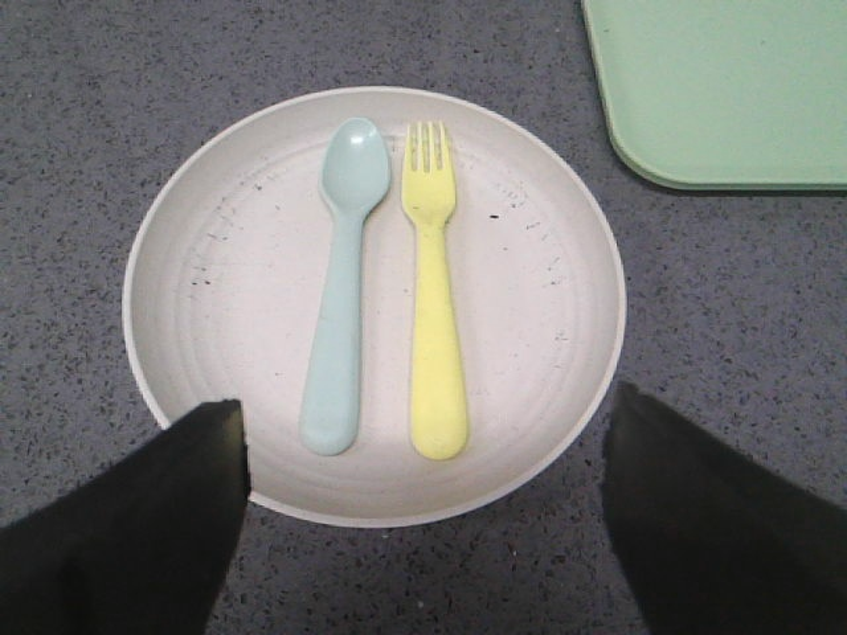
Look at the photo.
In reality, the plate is 19.3 cm wide.
